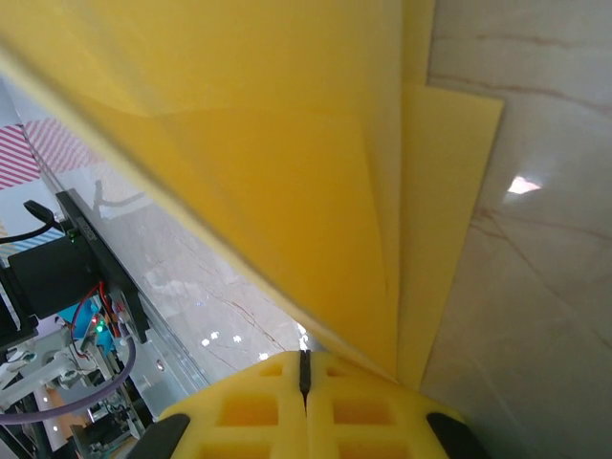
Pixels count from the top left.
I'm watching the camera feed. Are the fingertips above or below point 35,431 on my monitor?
above
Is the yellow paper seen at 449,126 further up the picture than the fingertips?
yes
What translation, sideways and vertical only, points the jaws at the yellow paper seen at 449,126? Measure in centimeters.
2 to the right, 6 up
